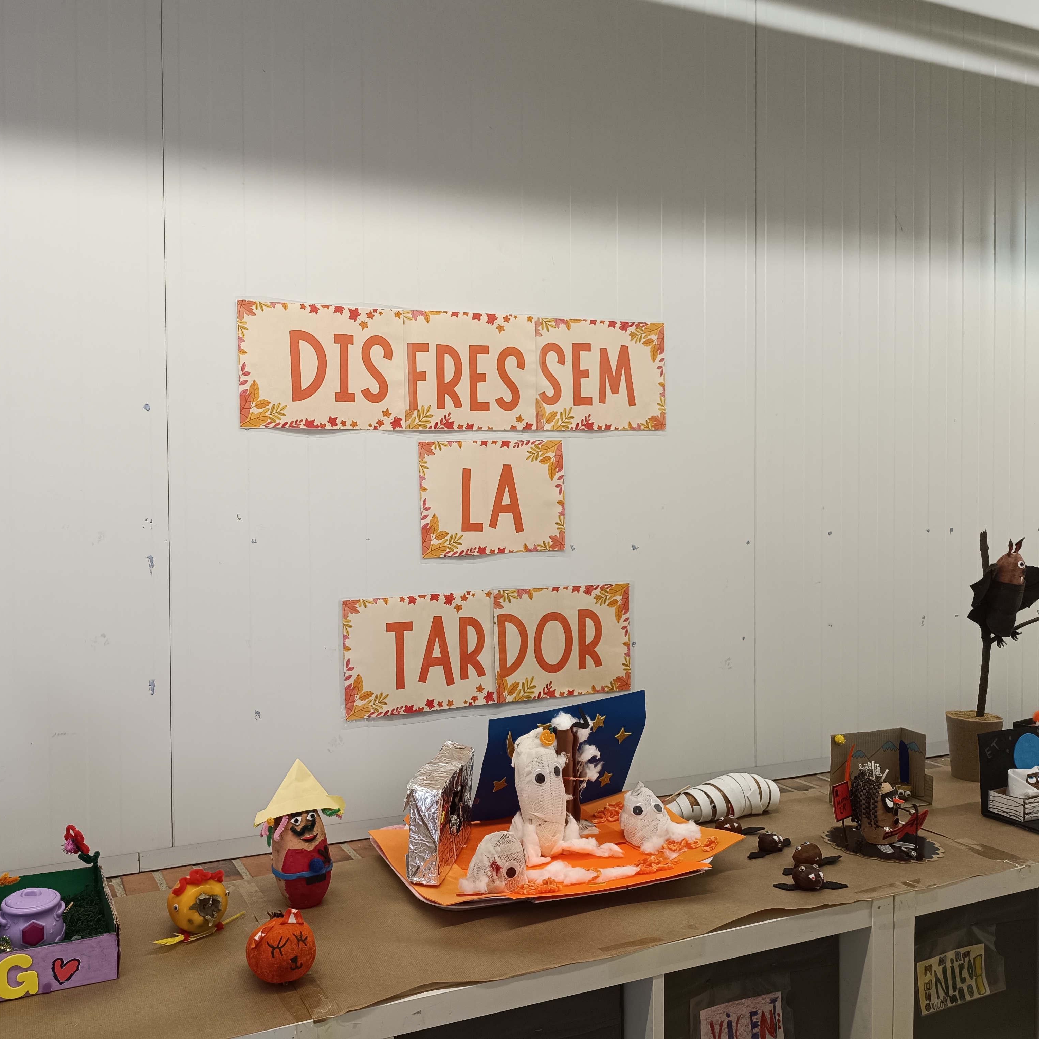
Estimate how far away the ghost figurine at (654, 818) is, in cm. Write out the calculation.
Opposite edges: (625, 792), (691, 842)
Physical size ≈ 12.5 cm
Apparent size = sqrt((691 - 625)^2 + (842 - 792)^2) = 83 px
Focal length ≈ 960 px
Depth = focal length * physical size / apparent size = 960 * 12.5 / 83 = 144.6 cm
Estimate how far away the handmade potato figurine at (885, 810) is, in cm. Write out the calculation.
Opposite edges: (879, 764), (879, 857)
Physical size ≈ 14.4 cm
Apparent size = 857 - 764 = 93 px
Depth = focal length * physical size / apparent size = 960 * 14.4 / 93 = 148.6 cm
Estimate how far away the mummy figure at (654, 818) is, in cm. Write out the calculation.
Opposite edges: (626, 792), (692, 842)
Physical size ≈ 12.6 cm
Apparent size = sqrt((692 - 626)^2 + (842 - 792)^2) = 83 px
Depth = focal length * physical size / apparent size = 960 * 12.6 / 83 = 145.7 cm
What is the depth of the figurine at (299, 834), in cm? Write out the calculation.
Opposite edges: (313, 775), (288, 902)
Physical size ≈ 17.4 cm
Apparent size = sqrt((313 - 288)^2 + (902 - 775)^2) = 129 px
Depth = focal length * physical size / apparent size = 960 * 17.4 / 129 = 129.5 cm
